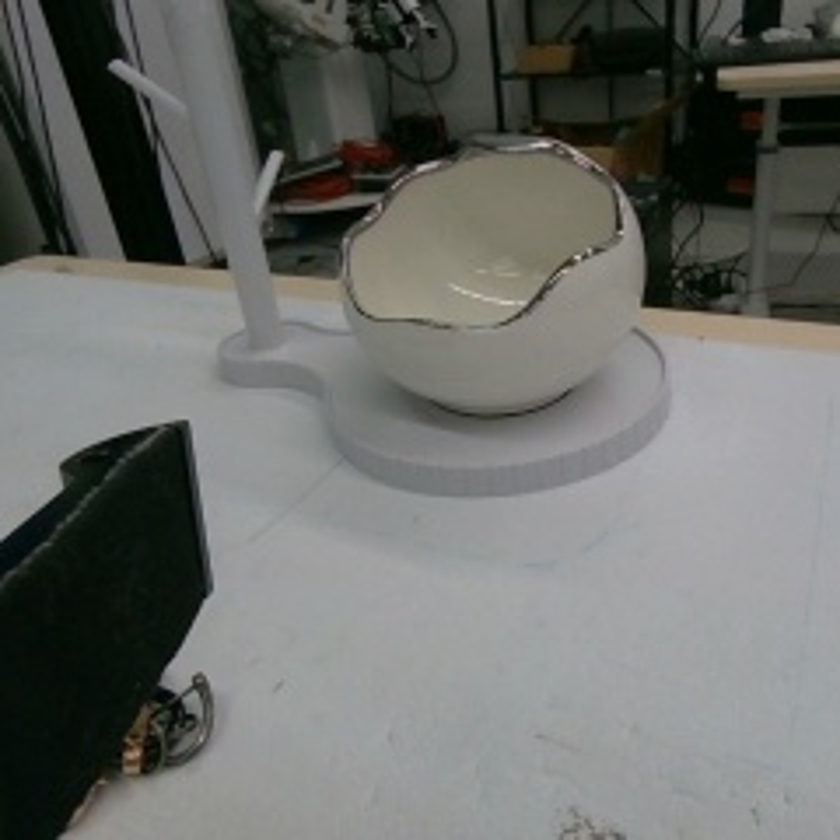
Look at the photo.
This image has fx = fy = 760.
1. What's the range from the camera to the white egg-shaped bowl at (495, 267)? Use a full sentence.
In this image, the depth of the white egg-shaped bowl at (495, 267) is roughly 38.8 cm.
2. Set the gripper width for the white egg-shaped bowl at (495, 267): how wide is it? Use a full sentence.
Edge to edge, the white egg-shaped bowl at (495, 267) spans 12.9 cm.
